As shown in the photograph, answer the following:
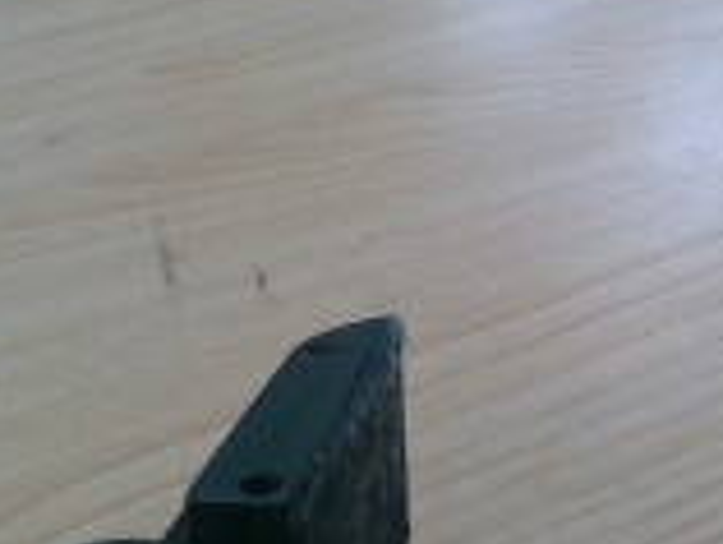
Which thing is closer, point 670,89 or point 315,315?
point 315,315

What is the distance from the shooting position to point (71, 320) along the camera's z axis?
25.2cm

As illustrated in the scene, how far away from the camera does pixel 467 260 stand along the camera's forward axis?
24.6 cm

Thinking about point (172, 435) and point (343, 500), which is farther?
point (172, 435)

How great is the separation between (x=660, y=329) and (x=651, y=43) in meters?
0.130

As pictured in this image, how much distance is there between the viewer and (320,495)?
0.244 ft

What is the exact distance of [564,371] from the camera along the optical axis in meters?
0.213

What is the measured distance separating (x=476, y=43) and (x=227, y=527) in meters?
0.275

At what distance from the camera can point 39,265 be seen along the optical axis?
27.0 centimetres

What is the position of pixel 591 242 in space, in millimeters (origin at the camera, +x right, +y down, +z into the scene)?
(58, -8, 244)

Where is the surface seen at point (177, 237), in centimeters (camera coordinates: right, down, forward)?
(-4.5, -0.8, 27.1)

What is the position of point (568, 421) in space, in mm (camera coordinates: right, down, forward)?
(43, 31, 202)

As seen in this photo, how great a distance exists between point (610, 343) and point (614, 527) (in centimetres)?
4.9

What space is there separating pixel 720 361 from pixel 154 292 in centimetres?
13.6

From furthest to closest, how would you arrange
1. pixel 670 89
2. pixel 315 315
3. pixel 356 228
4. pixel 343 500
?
pixel 670 89, pixel 356 228, pixel 315 315, pixel 343 500

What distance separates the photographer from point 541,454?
19.7 cm

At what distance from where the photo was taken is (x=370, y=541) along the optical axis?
0.089 metres

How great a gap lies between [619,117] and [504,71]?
4.4cm

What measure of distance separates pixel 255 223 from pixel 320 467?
198 millimetres

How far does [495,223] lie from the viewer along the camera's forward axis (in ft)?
0.839

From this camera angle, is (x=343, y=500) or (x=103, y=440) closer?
(x=343, y=500)

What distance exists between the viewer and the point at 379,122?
298 millimetres

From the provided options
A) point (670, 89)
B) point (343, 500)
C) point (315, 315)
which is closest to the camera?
point (343, 500)
